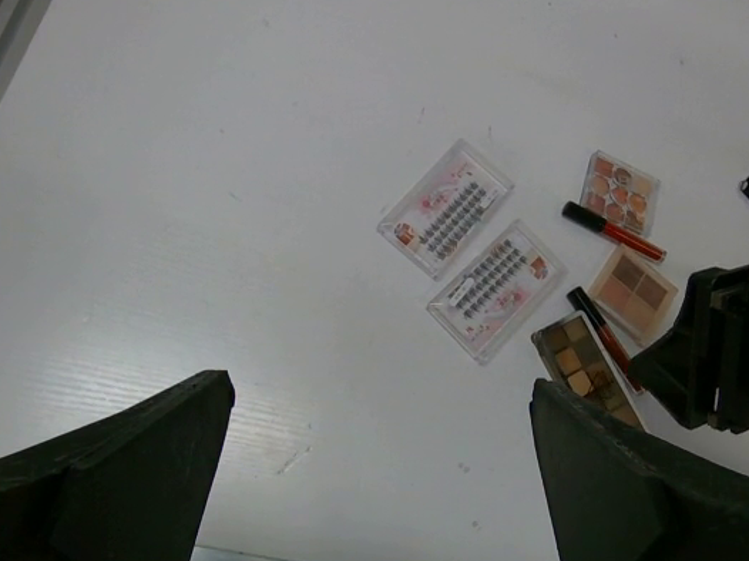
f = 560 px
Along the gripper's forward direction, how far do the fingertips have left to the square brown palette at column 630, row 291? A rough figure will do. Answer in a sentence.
Counting only the direction the gripper points, the square brown palette at column 630, row 291 is ahead of the jaw tips by 26 centimetres.
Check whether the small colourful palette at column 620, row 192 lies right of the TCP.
Yes
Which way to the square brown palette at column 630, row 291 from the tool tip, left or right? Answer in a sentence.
Relative to the end effector, the square brown palette at column 630, row 291 falls on the right.
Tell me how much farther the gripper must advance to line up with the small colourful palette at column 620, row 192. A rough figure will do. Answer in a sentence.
The along-axis distance from the fingertips to the small colourful palette at column 620, row 192 works out to 35 centimetres.
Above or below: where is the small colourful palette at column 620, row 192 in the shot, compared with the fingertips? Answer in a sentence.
In the shot, the small colourful palette at column 620, row 192 is above the fingertips.
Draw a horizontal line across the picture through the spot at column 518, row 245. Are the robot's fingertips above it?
No.
